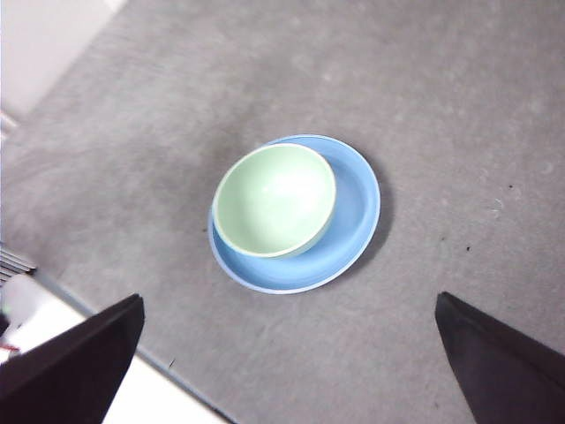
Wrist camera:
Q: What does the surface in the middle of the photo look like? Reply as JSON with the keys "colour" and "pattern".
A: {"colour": "grey", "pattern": "mottled"}
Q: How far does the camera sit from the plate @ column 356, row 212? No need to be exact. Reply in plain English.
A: The depth of the plate @ column 356, row 212 is 44 centimeters.
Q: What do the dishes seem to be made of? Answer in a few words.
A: Probably smooth plastic
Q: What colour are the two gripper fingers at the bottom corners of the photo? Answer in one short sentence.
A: The gripper fingers are black.
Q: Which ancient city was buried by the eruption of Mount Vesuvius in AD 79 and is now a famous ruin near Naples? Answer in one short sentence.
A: The city was Pompeii.
